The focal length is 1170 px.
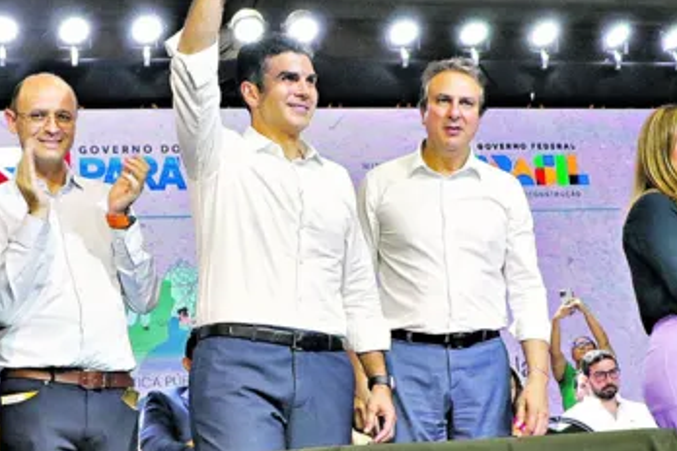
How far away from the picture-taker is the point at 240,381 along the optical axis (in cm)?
254

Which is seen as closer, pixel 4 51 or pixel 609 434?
pixel 609 434

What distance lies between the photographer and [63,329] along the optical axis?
8.83ft

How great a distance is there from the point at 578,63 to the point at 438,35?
107 centimetres

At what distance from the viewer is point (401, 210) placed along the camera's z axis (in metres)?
3.12

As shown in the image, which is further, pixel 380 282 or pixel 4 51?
pixel 4 51

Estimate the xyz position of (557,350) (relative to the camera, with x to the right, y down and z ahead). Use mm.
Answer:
(1237, 722, 6831)

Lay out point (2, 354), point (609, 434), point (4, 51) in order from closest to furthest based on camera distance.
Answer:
point (609, 434) → point (2, 354) → point (4, 51)

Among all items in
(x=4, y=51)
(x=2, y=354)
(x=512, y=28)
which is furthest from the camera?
(x=512, y=28)

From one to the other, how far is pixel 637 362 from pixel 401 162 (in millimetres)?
4989

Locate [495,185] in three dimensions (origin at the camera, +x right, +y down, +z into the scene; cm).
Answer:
(42, -10, 323)

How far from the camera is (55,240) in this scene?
2719 millimetres

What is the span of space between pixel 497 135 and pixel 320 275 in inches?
211

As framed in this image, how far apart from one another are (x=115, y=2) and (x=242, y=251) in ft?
18.7

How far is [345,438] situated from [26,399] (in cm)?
75

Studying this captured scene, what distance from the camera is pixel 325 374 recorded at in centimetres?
265

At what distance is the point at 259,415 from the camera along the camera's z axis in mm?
2524

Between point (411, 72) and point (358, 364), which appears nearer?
point (358, 364)

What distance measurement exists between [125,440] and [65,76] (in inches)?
196

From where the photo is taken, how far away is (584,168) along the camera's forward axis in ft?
26.6

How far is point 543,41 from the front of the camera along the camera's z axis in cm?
835

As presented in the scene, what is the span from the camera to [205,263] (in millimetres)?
2728

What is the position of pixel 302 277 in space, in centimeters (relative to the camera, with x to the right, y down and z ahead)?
(-8, 12, 270)
